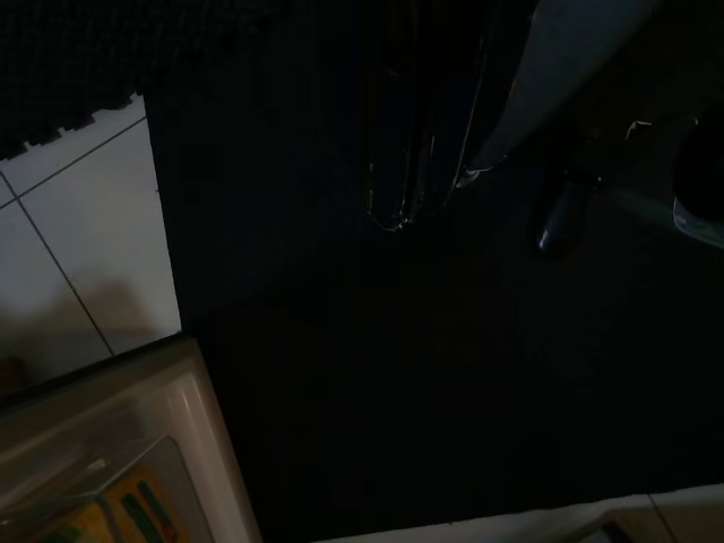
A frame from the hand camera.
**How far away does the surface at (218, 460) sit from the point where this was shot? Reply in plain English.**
I'd say 57.2 cm.

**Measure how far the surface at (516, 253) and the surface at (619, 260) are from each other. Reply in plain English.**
14.2 cm or so.

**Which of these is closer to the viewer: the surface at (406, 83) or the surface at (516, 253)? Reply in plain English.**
That would be the surface at (406, 83).

